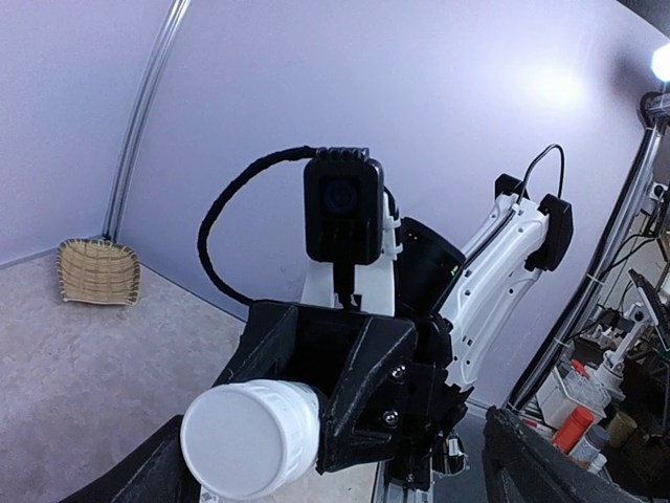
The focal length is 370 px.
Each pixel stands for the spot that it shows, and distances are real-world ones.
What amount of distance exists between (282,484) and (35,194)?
29.06 inches

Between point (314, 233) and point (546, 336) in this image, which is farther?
point (546, 336)

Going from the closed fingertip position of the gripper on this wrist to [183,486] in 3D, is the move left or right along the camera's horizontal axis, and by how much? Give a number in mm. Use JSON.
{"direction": "left", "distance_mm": 43}

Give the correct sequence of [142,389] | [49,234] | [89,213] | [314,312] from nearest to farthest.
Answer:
[314,312], [142,389], [49,234], [89,213]

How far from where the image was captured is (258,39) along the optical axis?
65.1cm

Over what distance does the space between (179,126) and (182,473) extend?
0.781 metres

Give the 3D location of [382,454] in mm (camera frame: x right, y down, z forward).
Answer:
(19, 84, 139)

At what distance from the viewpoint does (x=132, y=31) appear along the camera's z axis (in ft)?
1.901

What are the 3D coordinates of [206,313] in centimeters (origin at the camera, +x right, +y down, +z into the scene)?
(-24.3, 11.6, 66.2)

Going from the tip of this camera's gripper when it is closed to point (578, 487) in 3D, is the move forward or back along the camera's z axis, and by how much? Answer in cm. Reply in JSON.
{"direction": "back", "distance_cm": 4.3}

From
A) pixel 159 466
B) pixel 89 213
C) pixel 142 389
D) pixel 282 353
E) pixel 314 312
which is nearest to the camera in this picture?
pixel 159 466

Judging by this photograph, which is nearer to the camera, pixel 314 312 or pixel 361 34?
pixel 314 312

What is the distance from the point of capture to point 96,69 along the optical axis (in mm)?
546

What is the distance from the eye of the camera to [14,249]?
52.0cm

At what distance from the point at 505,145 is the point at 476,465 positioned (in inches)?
22.42

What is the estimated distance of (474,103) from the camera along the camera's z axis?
607 mm

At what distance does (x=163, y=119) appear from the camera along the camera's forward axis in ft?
2.383

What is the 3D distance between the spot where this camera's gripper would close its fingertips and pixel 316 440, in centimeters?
0.7

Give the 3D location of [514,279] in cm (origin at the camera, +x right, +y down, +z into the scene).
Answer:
(21.2, 3.2, 40.5)

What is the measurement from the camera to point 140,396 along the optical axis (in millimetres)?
414

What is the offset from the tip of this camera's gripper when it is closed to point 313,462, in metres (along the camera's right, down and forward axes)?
(-0.007, 0.006, -0.005)

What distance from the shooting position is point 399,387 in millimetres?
149

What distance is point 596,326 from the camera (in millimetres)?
626

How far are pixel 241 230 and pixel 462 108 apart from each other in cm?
49.4

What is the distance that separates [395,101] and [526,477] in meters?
0.658

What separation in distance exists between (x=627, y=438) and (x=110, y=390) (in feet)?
11.147

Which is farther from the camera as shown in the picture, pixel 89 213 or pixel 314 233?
pixel 89 213
